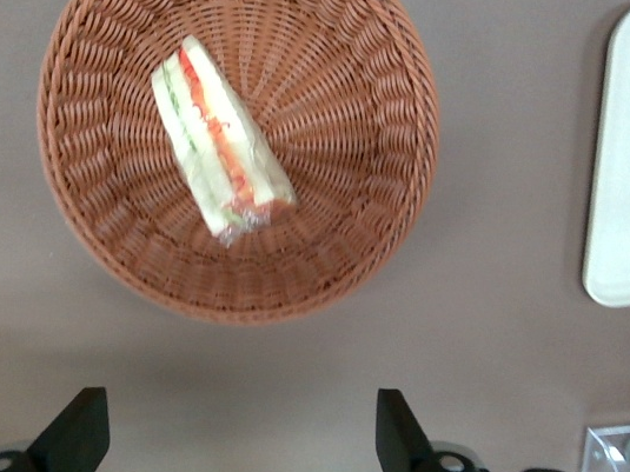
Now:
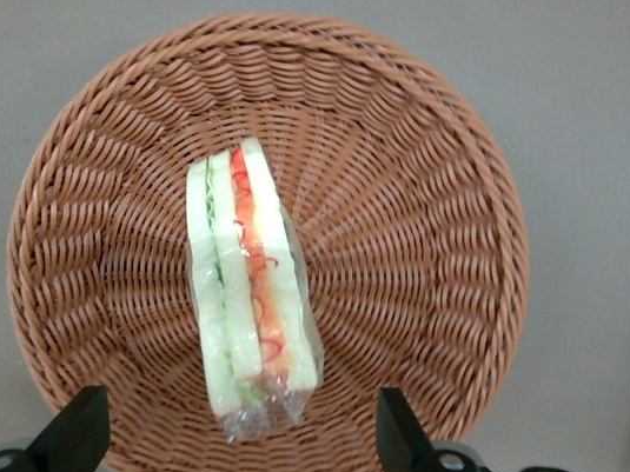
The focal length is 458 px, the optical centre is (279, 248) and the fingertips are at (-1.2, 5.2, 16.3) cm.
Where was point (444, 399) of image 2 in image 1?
[398, 194]
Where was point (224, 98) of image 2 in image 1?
[158, 9]
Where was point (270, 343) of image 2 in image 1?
[237, 179]
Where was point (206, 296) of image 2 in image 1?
[187, 162]
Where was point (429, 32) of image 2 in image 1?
out of view
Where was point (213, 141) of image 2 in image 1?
[163, 49]
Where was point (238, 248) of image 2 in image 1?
[200, 124]
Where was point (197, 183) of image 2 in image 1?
[160, 86]
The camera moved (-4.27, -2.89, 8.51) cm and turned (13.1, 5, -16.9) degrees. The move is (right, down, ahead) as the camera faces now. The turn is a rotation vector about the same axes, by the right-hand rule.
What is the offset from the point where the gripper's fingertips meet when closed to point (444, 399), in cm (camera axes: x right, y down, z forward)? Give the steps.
In image 1: (398, 194)
Lens distortion: small
Without the rotation = (398, 194) rotated by (-13.1, -5, 16.9) degrees = (352, 329)
Disparity in x = 352 - 444 = -92 px
Pixels from centre = 352 - 279 = 73 px
Depth = (focal length · move right - pixels from centre · move ahead) / disparity = (458 · (-4.27) - 73 · 8.51) / (-92) = (-1955.66 - 621.23) / (-92) = -2576.89 / (-92) = 28.0 cm
Right of the camera = (x - centre x) · depth / focal length = (444 - 279) · 28.0 / 458 = 10.1 cm
Down from the camera = (y - centre y) · depth / focal length = (399 - 248) · 28.0 / 458 = 9.2 cm
From the fingertips = (right, down, depth) - fingertips = (10.1, 9.2, 28.0) - (-1.2, 5.2, 16.3) = (11.3, 4.0, 11.7) cm
Between the fingers? no
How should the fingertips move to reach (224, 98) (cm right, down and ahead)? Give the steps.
In image 1: (158, 9)
Lens distortion: small
Without the rotation = (158, 9) rotated by (-13.1, -5, 16.9) degrees = (183, 98)
Disparity in x = 183 - 224 = -41 px
Pixels from centre = 183 - 279 = -96 px
Depth = (focal length · move right - pixels from centre · move ahead) / disparity = (458 · (-4.27) - (-96) · 8.51) / (-41) = (-1955.66 - (-816.96)) / (-41) = -1138.7 / (-41) = 27.8 cm
Right of the camera = (x - centre x) · depth / focal length = (224 - 279) · 27.8 / 458 = -3.3 cm
Down from the camera = (y - centre y) · depth / focal length = (98 - 248) · 27.8 / 458 = -9.1 cm
From the fingertips = (right, down, depth) - fingertips = (-3.3, -9.1, 27.8) - (-1.2, 5.2, 16.3) = (-2.1, -14.3, 11.5) cm
Between the fingers? no
